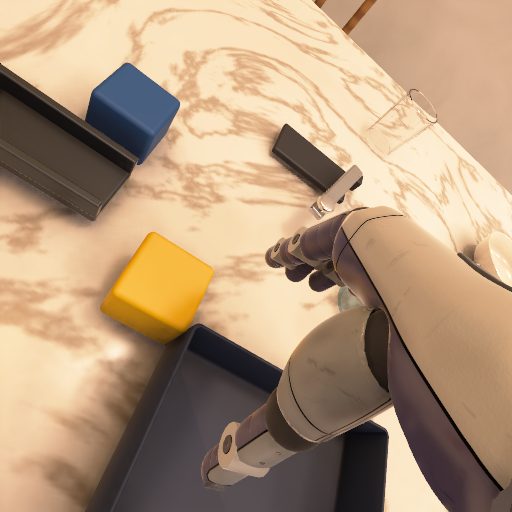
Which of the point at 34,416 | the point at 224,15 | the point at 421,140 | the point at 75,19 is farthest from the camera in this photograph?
the point at 421,140

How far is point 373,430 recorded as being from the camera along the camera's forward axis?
1.029 feet

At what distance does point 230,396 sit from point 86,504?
0.12 meters

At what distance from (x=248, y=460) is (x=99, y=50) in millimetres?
415

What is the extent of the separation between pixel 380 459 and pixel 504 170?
2896mm

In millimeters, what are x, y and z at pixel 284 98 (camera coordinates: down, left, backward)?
(-234, -42, -529)

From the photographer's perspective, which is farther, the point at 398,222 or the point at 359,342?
the point at 398,222

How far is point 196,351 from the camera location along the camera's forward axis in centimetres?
29.4

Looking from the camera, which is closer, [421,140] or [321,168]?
[321,168]

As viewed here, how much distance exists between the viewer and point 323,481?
1.027 feet

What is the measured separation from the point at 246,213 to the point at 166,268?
15.5cm

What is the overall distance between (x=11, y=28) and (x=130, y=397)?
13.76 inches

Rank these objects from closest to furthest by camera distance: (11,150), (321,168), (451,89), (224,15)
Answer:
(11,150), (321,168), (224,15), (451,89)

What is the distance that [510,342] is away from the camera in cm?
6.7

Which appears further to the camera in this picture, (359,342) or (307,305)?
(307,305)

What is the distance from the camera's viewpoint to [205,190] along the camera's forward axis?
377mm

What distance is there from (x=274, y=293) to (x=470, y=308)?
29.9 centimetres

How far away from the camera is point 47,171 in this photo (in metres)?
0.26

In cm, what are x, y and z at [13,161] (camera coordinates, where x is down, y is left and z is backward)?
(-6.8, 17.4, -25.5)

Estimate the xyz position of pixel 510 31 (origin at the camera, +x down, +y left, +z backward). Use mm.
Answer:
(-1225, -1389, -1938)

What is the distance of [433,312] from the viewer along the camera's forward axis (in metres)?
0.08

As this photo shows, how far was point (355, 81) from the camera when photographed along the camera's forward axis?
0.69 m

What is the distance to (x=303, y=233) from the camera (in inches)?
6.97
